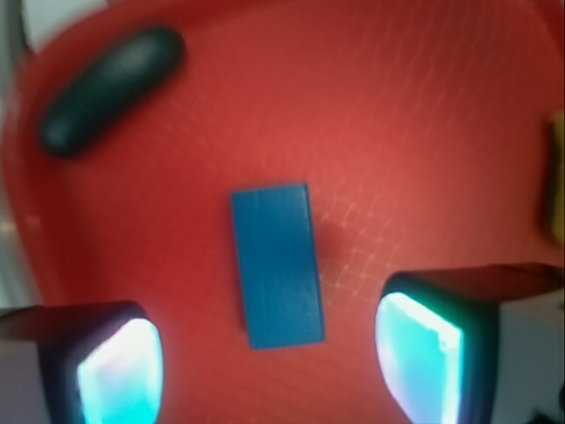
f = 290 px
Out of the spot at [476, 181] and the spot at [283, 262], the one further from the camera is the spot at [476, 181].
The camera depth at the spot at [366, 365] is 123 mm.
The spot at [509, 145] is at a depth of 131 mm.
The spot at [337, 184] has a depth from the camera of 127 mm.
The actual distance between the spot at [477, 50] and the spot at [366, 365] is close to 151 mm.
